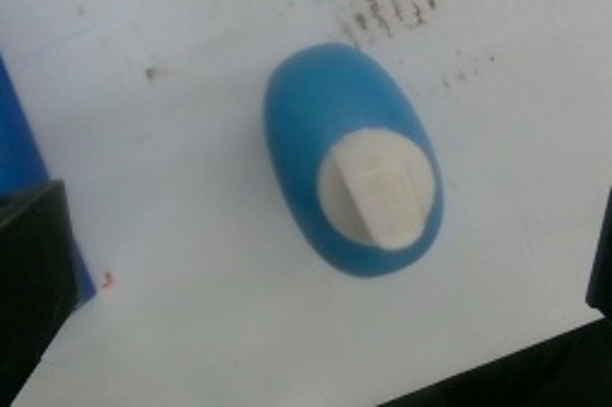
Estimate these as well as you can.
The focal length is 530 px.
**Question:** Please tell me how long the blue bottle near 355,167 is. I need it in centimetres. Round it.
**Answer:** 8 centimetres

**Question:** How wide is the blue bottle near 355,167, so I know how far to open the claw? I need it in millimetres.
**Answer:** 49 millimetres

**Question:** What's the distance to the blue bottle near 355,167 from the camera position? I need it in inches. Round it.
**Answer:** 6 inches

